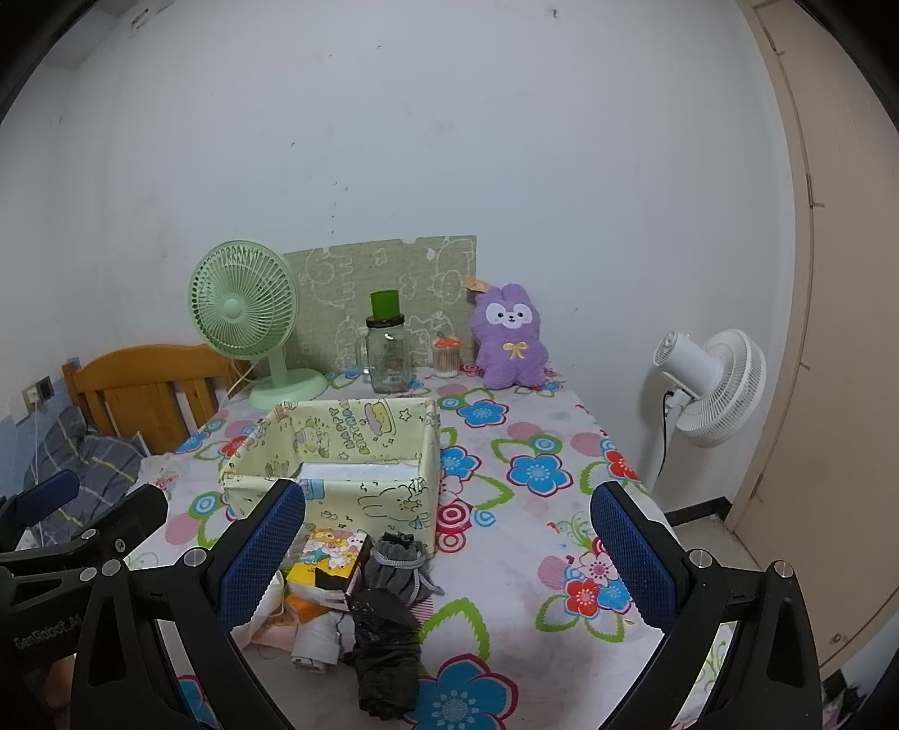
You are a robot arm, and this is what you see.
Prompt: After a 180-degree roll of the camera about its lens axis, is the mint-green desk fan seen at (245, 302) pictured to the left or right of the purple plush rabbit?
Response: right

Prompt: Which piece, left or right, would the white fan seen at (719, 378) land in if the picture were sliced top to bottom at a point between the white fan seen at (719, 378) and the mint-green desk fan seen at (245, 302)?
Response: right

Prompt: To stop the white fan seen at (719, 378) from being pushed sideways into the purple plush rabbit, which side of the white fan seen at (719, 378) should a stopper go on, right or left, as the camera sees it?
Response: left

